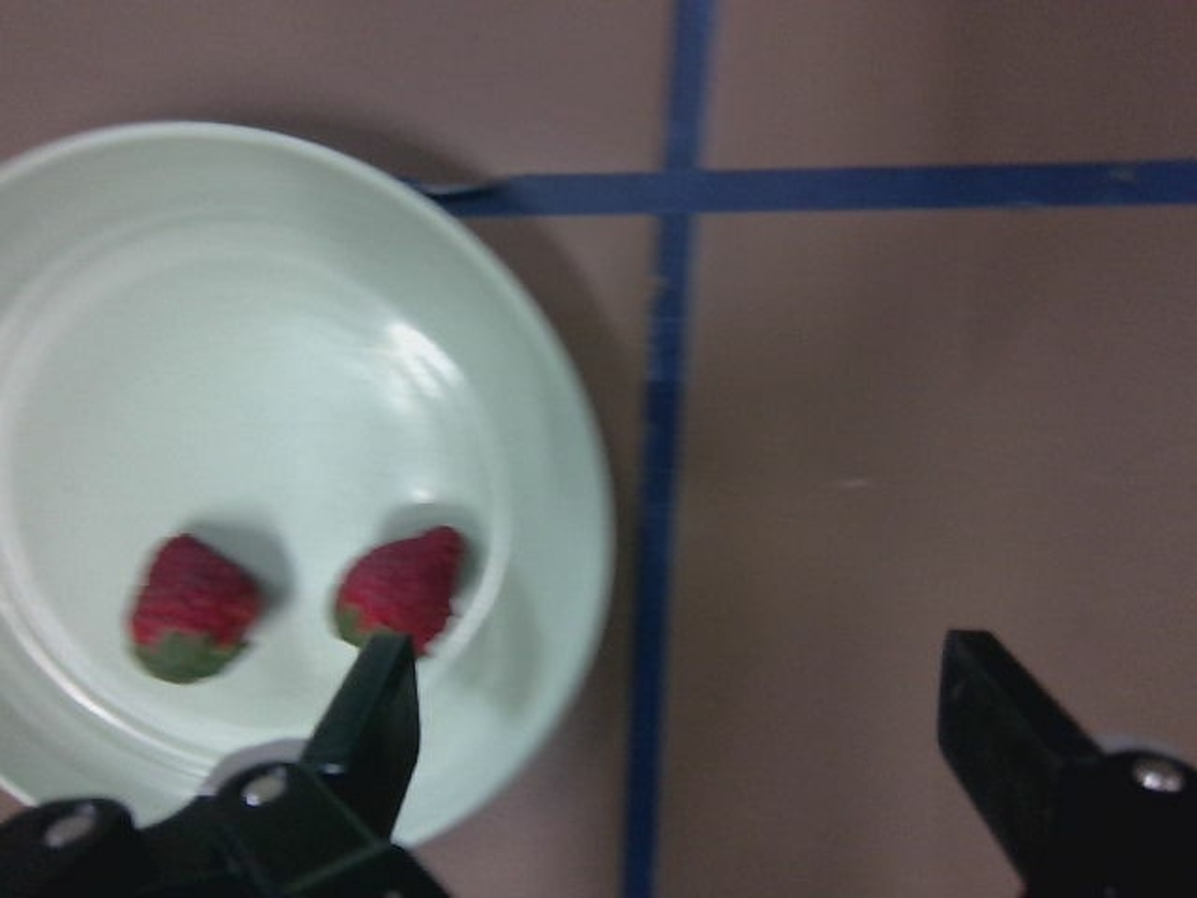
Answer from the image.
The real-world distance between the strawberry at (197,607) and the plate at (268,356) is approximately 6 centimeters.
The width of the strawberry at (197,607) is 3 centimeters.
